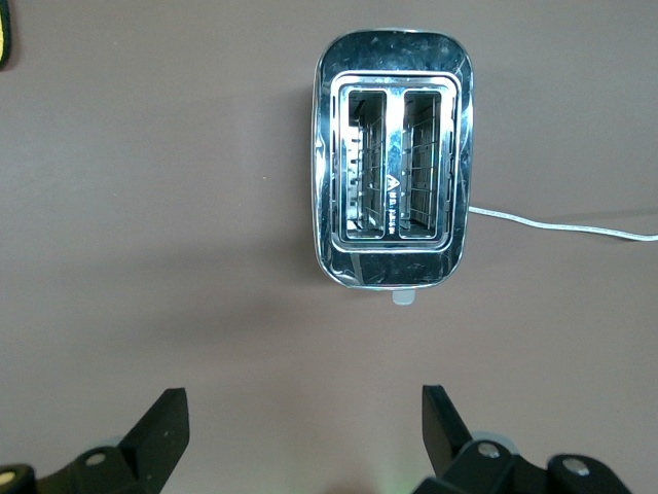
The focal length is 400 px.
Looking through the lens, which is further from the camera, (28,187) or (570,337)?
(570,337)

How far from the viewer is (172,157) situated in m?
0.544

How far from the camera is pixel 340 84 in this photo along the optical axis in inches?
14.39

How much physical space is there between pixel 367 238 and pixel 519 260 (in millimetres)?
308

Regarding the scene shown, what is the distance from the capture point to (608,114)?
0.549 m

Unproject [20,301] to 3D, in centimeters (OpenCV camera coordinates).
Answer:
(-45.2, 7.6, 57.2)

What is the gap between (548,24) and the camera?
20.73 inches

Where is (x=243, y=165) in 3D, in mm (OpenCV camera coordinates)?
(-122, -115, 549)

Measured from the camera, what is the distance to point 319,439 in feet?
2.056

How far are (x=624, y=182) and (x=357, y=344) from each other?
1.485ft

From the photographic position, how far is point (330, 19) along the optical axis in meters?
0.519

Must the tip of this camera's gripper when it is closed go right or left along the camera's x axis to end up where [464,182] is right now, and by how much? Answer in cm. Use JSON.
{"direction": "right", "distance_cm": 13.9}

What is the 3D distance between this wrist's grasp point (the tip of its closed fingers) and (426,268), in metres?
0.259

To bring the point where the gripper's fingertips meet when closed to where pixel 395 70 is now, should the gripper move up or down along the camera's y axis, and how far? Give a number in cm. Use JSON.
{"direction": "up", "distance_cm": 22.3}

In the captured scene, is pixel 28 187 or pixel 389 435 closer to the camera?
pixel 28 187

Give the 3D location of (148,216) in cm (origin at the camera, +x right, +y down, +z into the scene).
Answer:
(-25.7, -4.5, 55.7)

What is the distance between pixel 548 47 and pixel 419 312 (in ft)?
1.327

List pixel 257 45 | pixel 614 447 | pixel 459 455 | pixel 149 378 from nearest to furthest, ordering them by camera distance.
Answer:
pixel 459 455
pixel 257 45
pixel 149 378
pixel 614 447

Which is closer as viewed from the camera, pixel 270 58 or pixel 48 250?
pixel 270 58

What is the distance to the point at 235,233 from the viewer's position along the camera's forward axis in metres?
0.565

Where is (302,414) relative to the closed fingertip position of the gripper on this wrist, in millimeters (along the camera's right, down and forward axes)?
(-34, 198, 454)

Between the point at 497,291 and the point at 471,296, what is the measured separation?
3.9 centimetres

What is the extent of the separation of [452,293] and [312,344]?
8.78 inches

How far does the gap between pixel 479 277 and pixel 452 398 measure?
198 millimetres

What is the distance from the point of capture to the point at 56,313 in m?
0.577

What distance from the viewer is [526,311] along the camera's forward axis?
23.54 inches

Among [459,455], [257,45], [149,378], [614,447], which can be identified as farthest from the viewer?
[614,447]
